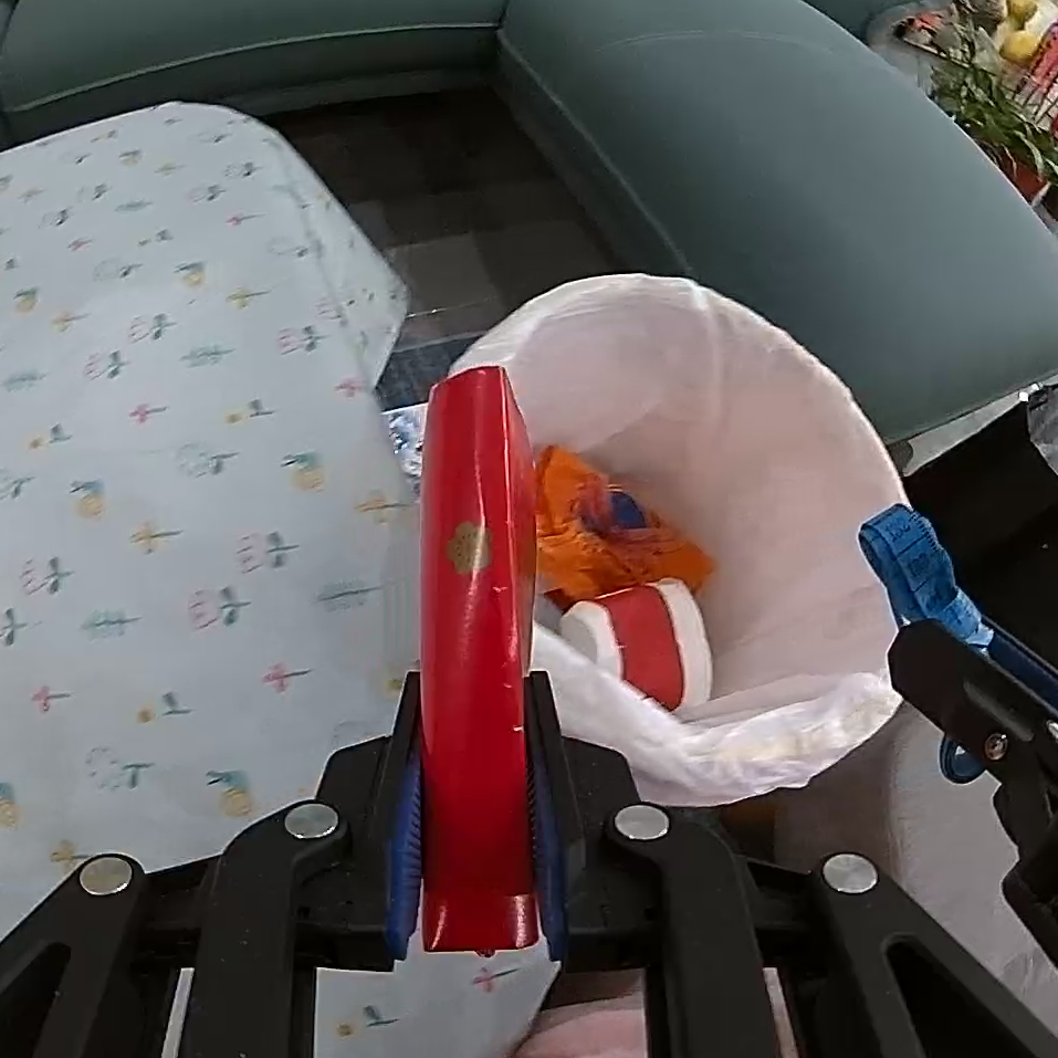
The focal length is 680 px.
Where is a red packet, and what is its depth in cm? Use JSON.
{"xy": [475, 441], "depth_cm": 10.4}
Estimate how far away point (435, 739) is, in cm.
9.1
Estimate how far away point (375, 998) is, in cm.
19.6
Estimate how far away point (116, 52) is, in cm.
58.9
